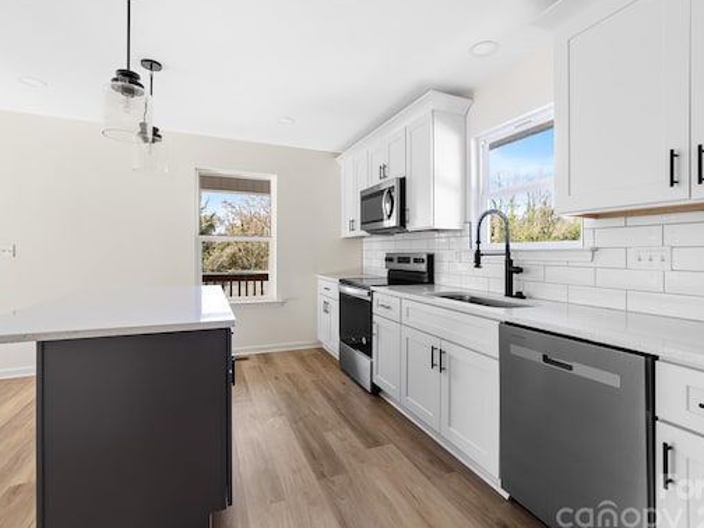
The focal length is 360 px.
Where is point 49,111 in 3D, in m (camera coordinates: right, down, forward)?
(-2.79, -1.42, 3.33)

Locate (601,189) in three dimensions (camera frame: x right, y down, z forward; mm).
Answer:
(1103, -332, 1571)

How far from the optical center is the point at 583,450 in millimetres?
1338

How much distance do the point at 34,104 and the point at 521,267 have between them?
167 inches

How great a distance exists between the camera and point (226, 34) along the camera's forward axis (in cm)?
212

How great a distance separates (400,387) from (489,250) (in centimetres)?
118

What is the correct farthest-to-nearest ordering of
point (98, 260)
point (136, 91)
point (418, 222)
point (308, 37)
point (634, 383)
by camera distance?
point (98, 260) → point (418, 222) → point (308, 37) → point (136, 91) → point (634, 383)

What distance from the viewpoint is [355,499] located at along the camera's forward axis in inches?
69.9

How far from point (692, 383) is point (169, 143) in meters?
4.38

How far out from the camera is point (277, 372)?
362cm

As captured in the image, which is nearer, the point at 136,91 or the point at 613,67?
the point at 613,67

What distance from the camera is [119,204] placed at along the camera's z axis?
3700 mm

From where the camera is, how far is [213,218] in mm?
4187

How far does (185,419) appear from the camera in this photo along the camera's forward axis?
4.80 ft

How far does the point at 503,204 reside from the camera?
263cm

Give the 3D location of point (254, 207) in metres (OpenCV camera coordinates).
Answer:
(-1.18, -0.69, 4.39)

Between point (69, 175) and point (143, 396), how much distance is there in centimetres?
320

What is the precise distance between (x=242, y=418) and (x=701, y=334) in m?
2.61

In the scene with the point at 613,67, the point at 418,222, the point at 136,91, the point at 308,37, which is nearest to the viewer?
the point at 613,67

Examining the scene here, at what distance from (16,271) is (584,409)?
14.9 ft

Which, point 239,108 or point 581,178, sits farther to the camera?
point 239,108

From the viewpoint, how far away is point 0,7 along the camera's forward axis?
193cm

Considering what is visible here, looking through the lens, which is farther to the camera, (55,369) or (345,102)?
(345,102)
